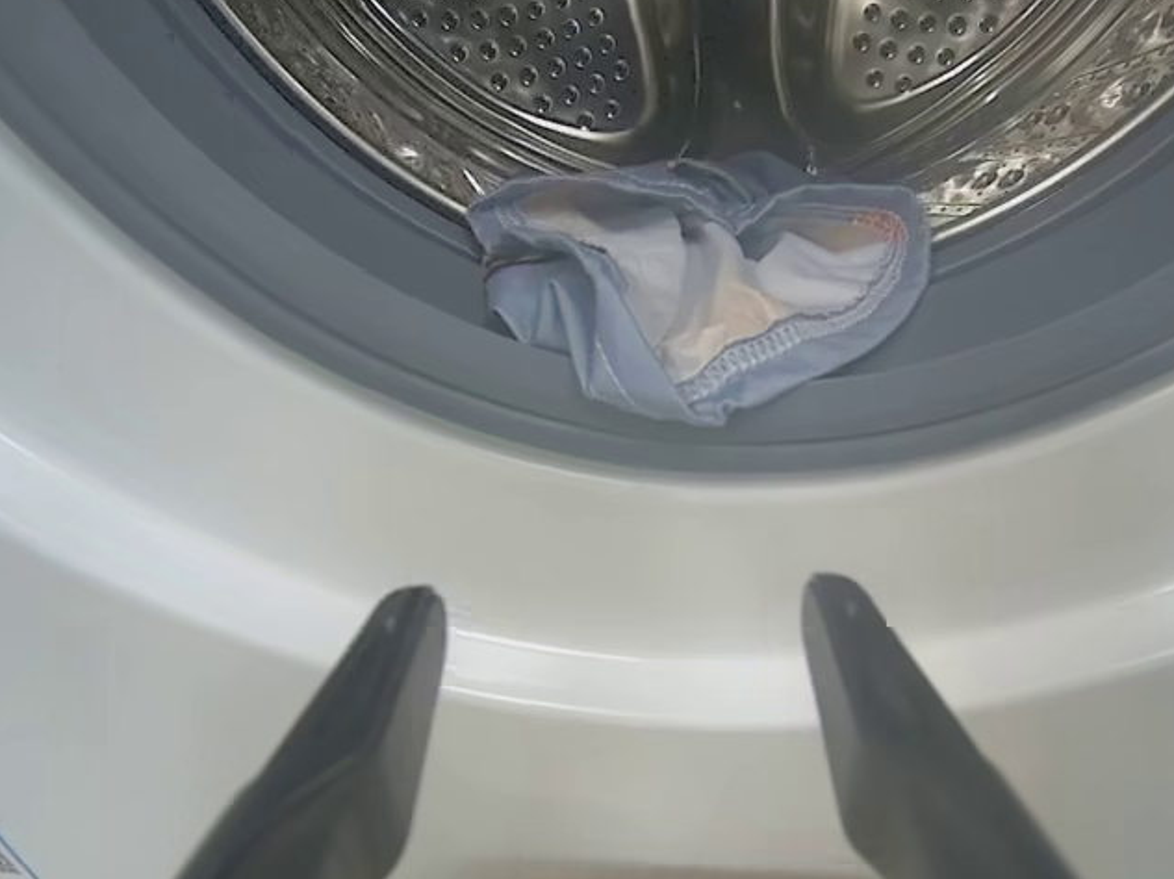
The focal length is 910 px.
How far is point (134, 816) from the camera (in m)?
0.299
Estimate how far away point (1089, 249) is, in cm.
20.3
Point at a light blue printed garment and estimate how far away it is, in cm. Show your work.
Position in the image: (711, 275)
Edge pixels: (502, 316), (925, 265)
Apparent size = √((925 − 502)² + (316 − 265)²) = 426 px
True size ≈ 10.7 cm
Depth = focal length × true size / apparent size = 910 × 10.7 / 426 = 22.9 cm
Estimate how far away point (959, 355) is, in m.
0.197
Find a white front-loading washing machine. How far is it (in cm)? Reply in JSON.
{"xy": [2, 386], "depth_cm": 20.3}
